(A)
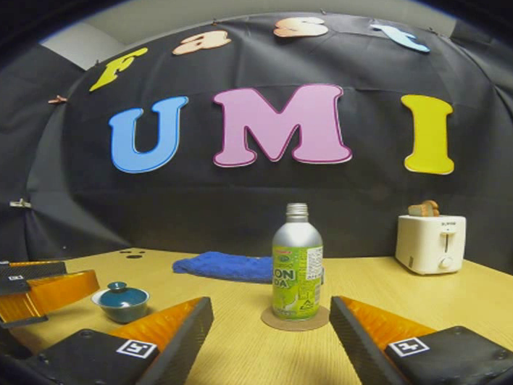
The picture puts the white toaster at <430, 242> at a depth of 15.4 inches.
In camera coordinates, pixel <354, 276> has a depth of 18.4 inches.
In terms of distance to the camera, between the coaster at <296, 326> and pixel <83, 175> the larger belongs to pixel <83, 175>.
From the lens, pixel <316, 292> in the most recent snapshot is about 10.8 inches away.
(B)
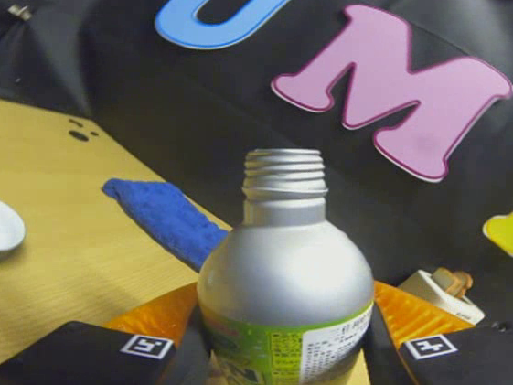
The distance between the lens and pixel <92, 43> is 18.9 inches.
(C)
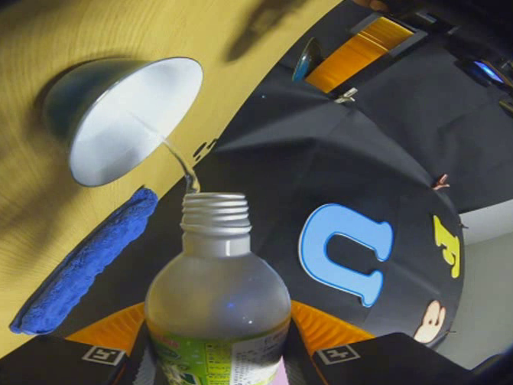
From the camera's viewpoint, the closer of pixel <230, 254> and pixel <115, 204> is pixel <230, 254>.
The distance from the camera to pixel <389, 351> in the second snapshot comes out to 3.0 inches.
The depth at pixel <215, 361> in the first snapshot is 7.1 inches.
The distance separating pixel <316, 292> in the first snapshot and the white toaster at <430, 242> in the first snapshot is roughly 12.8 inches.
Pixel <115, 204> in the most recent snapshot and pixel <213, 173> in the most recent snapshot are 12.7 inches apart.
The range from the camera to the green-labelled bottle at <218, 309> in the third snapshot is 2.8 inches.
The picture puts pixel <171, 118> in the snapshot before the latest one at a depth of 23.4 inches.
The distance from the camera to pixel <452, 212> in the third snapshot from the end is 20.4 inches.
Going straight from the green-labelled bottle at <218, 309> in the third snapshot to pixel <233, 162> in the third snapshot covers 21.0 inches.
